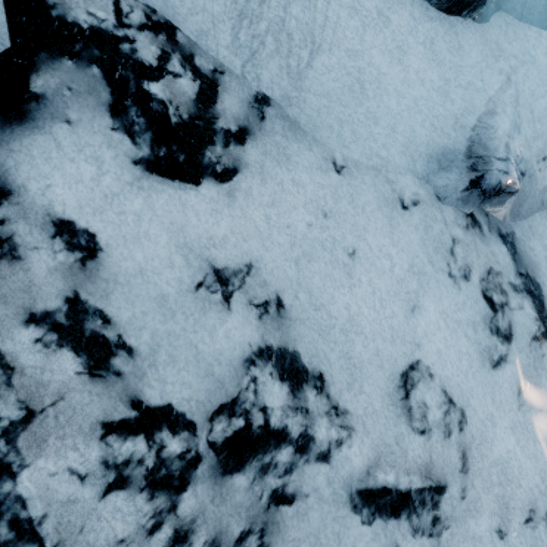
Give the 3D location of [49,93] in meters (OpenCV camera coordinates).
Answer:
(-2.08, -1.70, 4.42)

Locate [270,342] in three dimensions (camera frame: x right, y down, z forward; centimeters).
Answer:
(-1, 68, 511)

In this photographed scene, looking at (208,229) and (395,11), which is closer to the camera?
(208,229)

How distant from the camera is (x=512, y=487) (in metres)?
6.68

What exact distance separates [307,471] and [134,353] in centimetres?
215

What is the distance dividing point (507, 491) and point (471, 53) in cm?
662

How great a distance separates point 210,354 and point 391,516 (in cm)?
282

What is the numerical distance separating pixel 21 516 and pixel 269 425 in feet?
6.77

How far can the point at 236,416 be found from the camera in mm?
4731

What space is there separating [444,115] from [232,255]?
437 centimetres

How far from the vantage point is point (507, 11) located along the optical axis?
7.44 m

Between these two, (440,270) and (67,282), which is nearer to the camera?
(67,282)

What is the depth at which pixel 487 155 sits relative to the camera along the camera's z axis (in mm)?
7239

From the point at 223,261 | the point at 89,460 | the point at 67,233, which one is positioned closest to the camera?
the point at 89,460

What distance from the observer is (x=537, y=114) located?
8.13m

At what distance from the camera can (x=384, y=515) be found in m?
5.52

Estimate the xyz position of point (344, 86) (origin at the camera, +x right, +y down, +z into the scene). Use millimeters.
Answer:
(983, -2598, 6152)

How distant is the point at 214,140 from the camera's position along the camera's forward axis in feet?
17.0

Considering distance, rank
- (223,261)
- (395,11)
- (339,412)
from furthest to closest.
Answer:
1. (395,11)
2. (339,412)
3. (223,261)

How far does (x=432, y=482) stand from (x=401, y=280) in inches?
95.8

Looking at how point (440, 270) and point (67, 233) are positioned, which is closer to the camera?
point (67, 233)

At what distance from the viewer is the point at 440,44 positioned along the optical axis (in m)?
6.87

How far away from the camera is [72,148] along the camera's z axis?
4.47 meters
